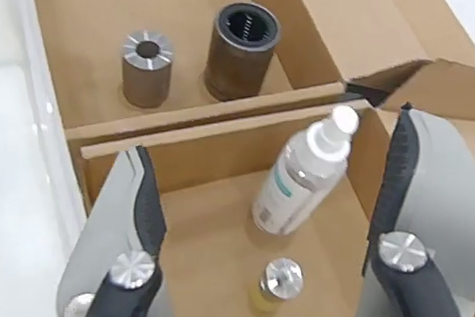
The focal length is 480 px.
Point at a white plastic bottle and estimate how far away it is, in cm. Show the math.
Location: (295, 180)
Edges: (282, 148), (331, 191)
Size in the image = sqrt((331 - 282)**2 + (191 - 148)**2) = 65 px
Real size ~ 4.1 cm
Distance = focal length * real size / size in the image = 480 * 4.1 / 65 = 30.3 cm
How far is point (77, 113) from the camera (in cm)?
36.7
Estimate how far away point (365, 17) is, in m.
0.473
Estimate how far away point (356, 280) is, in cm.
36.4
